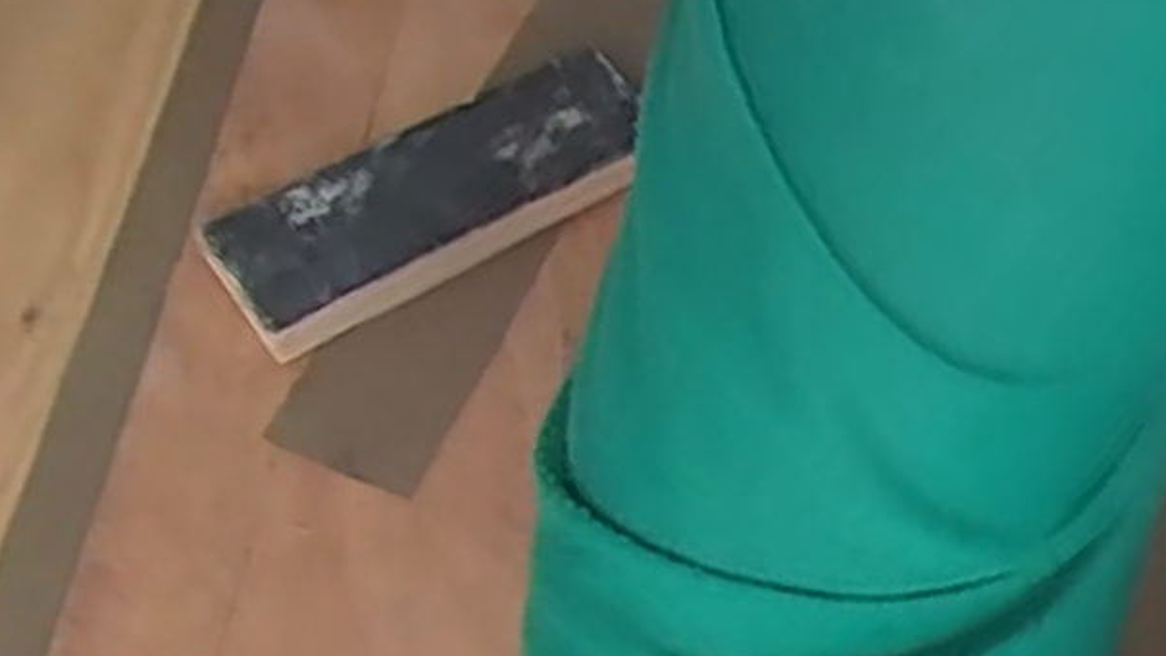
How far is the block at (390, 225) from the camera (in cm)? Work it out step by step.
Edge pixels: (231, 298), (638, 94)
Actual size: about 17.8 cm
Apparent size = sqrt((638 - 231)^2 + (298 - 94)^2) = 455 px
Focal length: about 1470 px
Distance from the camera = focal length * actual size / apparent size = 1470 * 17.8 / 455 = 57.5 cm
